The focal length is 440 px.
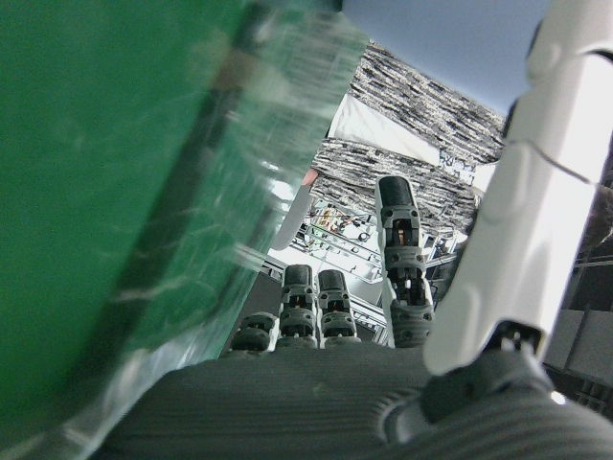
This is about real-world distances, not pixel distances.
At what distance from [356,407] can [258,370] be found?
23 millimetres

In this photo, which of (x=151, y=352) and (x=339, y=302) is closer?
(x=151, y=352)

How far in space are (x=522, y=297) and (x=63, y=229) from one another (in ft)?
0.219

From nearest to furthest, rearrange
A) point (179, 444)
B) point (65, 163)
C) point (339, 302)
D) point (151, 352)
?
point (65, 163), point (179, 444), point (151, 352), point (339, 302)

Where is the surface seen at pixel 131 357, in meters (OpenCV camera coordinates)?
(-0.046, 0.032, 0.115)

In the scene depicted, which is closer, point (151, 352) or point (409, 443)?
point (409, 443)

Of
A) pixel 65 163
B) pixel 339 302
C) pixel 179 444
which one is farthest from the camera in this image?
pixel 339 302

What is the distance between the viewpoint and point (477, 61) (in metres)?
0.125

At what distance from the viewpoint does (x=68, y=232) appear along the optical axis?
6.2 centimetres

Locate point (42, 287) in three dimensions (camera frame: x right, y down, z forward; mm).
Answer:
(-37, 8, 63)

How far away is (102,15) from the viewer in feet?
0.162

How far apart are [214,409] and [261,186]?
0.132 m

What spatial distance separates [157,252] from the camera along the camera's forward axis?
0.098 m

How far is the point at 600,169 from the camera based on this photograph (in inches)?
2.66

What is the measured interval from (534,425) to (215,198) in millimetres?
89

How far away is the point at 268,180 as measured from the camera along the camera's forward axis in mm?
213

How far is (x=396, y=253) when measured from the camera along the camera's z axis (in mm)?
200

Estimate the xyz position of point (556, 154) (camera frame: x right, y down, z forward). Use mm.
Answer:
(37, -12, 66)

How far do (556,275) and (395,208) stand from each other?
0.143m

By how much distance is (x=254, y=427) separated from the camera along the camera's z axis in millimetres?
77

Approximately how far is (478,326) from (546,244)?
1.6 centimetres

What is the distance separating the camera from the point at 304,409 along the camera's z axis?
0.261 ft
